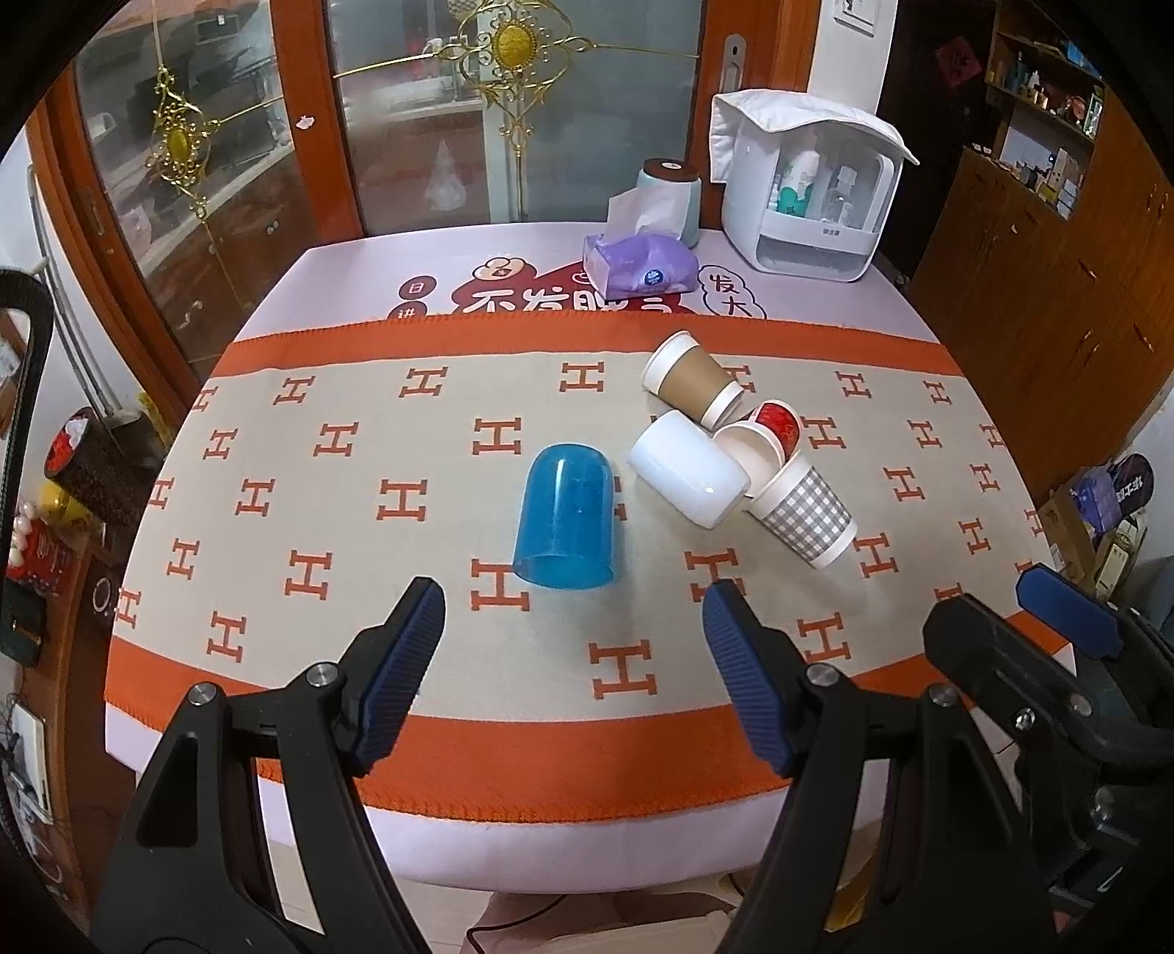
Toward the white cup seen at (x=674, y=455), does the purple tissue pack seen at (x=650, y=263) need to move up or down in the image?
down

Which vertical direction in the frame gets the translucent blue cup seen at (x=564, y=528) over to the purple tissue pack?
up

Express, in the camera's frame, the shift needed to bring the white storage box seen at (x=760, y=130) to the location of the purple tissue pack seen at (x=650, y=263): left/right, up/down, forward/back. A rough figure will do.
7 inches to the left, then 8 inches down, then 3 inches forward

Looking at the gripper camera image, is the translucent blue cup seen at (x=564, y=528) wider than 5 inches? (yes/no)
no

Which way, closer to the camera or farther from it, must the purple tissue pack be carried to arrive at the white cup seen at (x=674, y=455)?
closer

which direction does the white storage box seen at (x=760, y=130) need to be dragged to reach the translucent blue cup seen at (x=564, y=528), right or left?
left

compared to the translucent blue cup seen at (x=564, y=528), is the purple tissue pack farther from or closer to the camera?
farther

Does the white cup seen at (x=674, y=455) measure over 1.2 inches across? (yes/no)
yes

